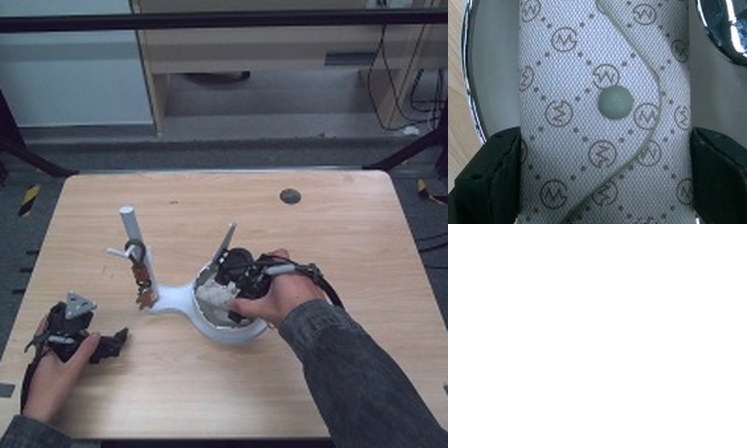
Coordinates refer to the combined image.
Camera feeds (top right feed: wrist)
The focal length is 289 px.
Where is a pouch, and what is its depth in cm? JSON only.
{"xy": [603, 102], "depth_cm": 7.7}
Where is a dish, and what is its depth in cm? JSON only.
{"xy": [473, 69], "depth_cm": 11.7}
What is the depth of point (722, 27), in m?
0.081
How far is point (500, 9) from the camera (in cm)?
10.7
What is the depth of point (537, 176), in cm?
7.8
